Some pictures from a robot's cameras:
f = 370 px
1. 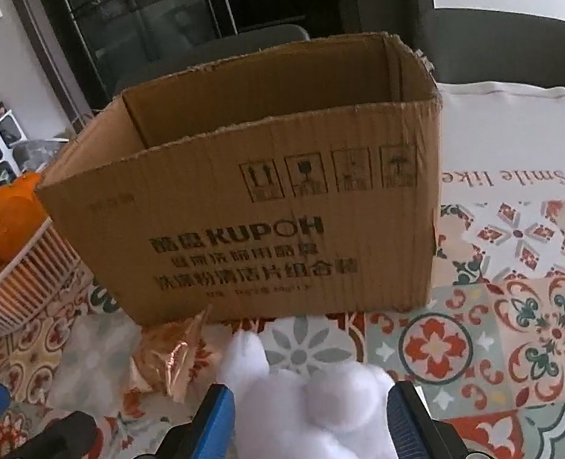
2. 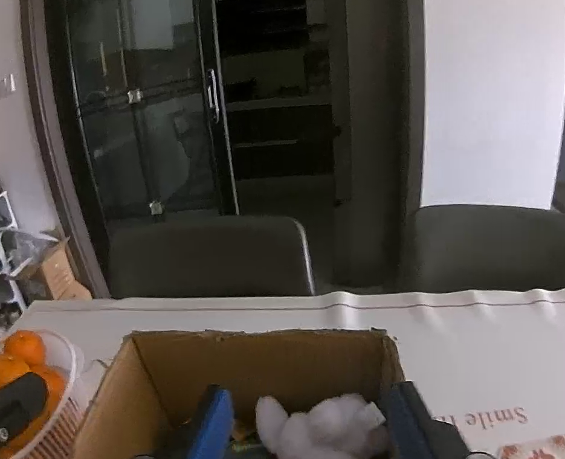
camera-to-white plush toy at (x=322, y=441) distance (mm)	244
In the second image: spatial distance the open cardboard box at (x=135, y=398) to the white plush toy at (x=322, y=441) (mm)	175
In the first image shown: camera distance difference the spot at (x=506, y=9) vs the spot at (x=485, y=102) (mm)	558
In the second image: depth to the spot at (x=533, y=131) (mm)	1169
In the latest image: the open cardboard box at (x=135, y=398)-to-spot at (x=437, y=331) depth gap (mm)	187
